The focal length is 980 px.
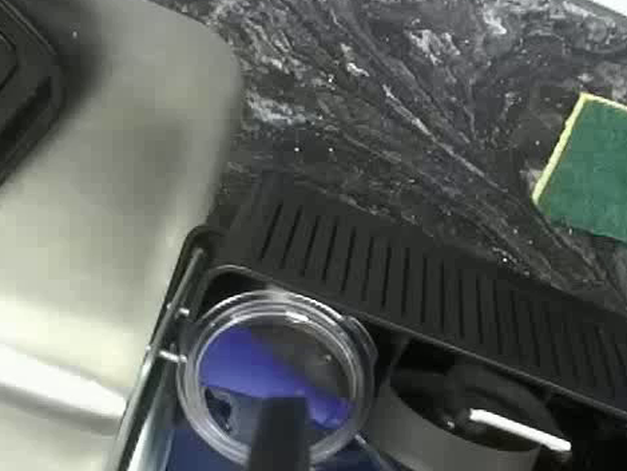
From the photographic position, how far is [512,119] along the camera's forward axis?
0.555 metres

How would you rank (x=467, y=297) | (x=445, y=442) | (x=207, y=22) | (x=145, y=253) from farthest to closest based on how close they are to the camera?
(x=145, y=253) > (x=207, y=22) > (x=467, y=297) > (x=445, y=442)

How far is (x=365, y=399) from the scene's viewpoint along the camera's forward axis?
434 mm

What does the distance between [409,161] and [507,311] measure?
0.125 meters

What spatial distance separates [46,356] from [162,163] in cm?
21.0

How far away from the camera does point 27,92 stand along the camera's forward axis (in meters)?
0.734

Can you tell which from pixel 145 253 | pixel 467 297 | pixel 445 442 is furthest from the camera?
pixel 145 253

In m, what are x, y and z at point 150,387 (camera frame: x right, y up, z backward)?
(-0.078, -0.074, -0.478)

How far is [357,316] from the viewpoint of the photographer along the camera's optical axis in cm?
43.4

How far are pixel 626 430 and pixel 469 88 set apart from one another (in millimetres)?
206

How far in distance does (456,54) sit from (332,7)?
0.072 metres

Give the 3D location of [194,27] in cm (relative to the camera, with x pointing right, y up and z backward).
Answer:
(-8.0, 14.1, -69.6)

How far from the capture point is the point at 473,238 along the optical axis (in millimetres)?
588

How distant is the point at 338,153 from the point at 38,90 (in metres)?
0.261

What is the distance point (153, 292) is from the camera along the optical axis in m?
0.798

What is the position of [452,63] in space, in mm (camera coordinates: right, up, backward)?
(78, 95, -547)

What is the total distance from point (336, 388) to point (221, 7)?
0.231m

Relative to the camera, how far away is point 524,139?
56.0 centimetres

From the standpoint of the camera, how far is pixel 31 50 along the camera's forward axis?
71.7 centimetres

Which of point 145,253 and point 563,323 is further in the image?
point 145,253

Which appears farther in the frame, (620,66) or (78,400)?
(78,400)

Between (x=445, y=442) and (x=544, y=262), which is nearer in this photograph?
(x=445, y=442)

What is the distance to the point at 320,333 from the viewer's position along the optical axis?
450 mm
